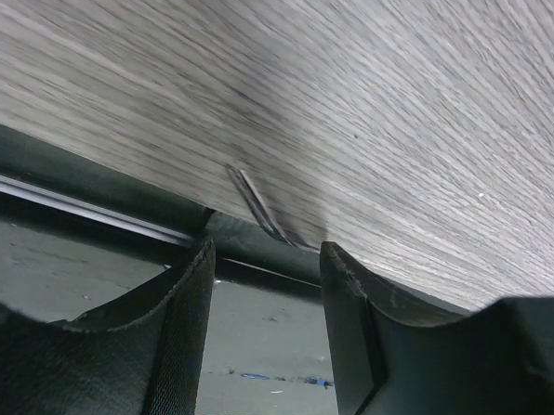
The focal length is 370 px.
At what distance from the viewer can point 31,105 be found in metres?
0.094

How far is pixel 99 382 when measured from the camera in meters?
0.055

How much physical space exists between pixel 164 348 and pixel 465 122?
123 millimetres

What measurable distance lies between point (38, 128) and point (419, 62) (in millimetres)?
113

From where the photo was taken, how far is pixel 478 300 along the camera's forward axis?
213 millimetres

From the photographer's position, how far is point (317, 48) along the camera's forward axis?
4.05 inches

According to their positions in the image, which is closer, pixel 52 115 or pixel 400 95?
pixel 52 115

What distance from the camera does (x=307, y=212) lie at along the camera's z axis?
140 mm

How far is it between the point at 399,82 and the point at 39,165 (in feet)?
0.390

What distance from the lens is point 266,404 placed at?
0.718 ft

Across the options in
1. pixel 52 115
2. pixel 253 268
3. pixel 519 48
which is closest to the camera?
pixel 52 115

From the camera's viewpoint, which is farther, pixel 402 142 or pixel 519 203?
pixel 519 203

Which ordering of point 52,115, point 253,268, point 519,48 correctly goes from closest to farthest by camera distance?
point 52,115, point 519,48, point 253,268

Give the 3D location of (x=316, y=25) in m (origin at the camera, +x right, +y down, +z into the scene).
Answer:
(0.011, -0.050, 0.099)

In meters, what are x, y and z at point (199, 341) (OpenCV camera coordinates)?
(-0.025, 0.043, 0.118)

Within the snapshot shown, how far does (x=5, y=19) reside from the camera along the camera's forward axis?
0.082 m

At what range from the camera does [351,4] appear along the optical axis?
0.098m

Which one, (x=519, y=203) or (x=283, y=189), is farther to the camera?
(x=519, y=203)

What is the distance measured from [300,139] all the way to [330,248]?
43 mm

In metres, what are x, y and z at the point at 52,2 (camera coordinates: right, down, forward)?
(-0.051, -0.047, 0.082)

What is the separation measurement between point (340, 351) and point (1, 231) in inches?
4.40

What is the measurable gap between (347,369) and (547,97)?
12.2 centimetres

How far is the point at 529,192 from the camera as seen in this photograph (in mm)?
164
